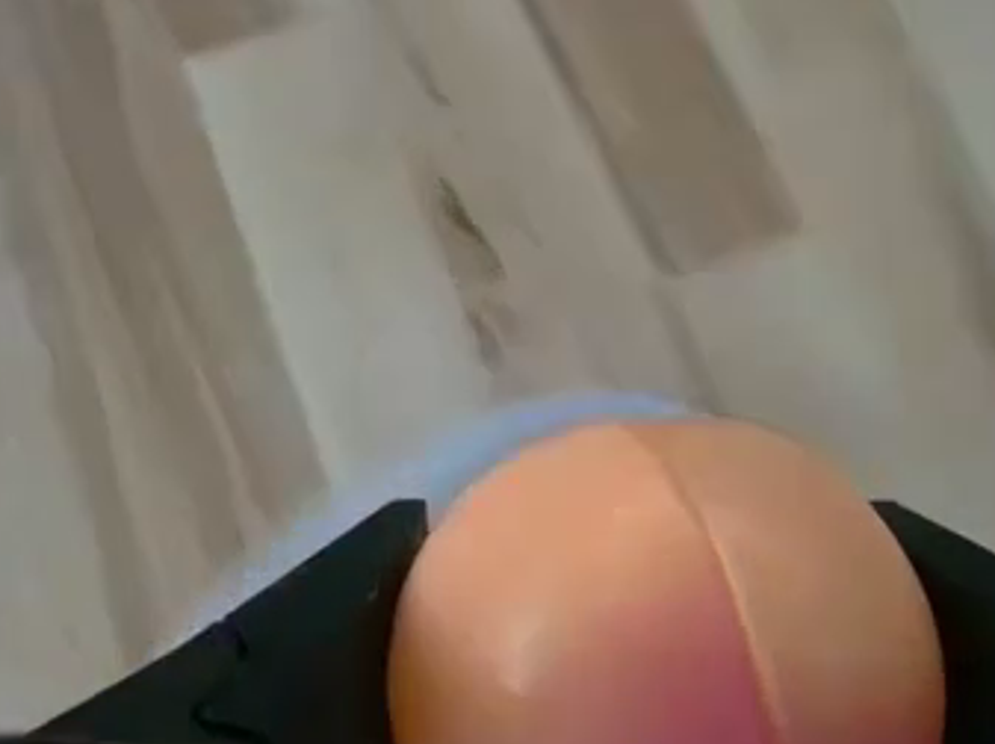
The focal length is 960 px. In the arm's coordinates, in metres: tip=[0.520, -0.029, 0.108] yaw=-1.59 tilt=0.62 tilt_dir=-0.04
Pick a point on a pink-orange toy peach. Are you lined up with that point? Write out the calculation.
Pink-orange toy peach: at (668, 653)
Where the gripper would land if lowered vertically: (663, 557)
Offset right in the picture ~ -0.004 m
Offset up in the picture ~ -0.011 m
Picture right, in the arm's axes = (cos(yaw), sin(yaw)) = (cos(-1.59), sin(-1.59)) = (-0.019, -1.000)
Picture up, in the arm's axes = (-sin(yaw), cos(yaw)) = (1.000, -0.019)
Move = offset right * picture right + offset up * picture up = -0.004 * (-0.019, -1.000) + (-0.011) * (1.000, -0.019) = (-0.011, 0.004) m
New position = tip + move = (0.520, -0.029) + (-0.011, 0.004) = (0.509, -0.025) m
Length of the move = sqrt((-0.011)**2 + 0.004**2) = 0.012 m
Lined up (within 0.02 m)? 0.012 < 0.02, so yes
